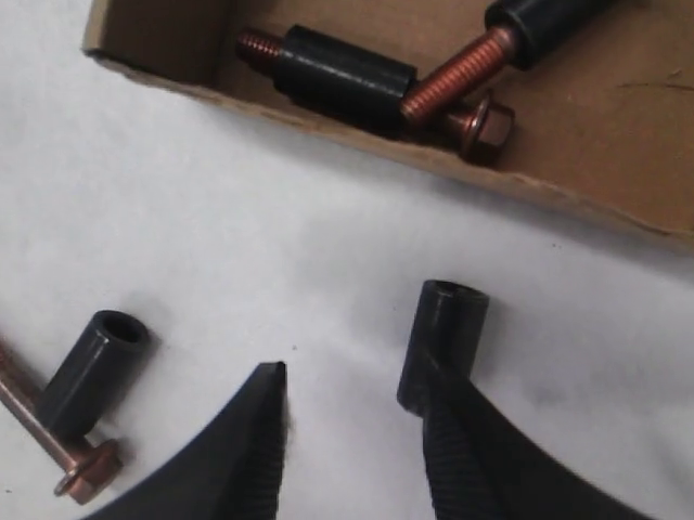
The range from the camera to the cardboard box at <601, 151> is 15.2 centimeters.
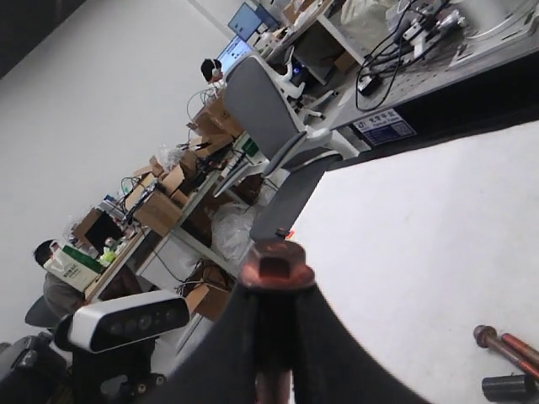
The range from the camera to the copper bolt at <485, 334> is 34.9 centimeters.
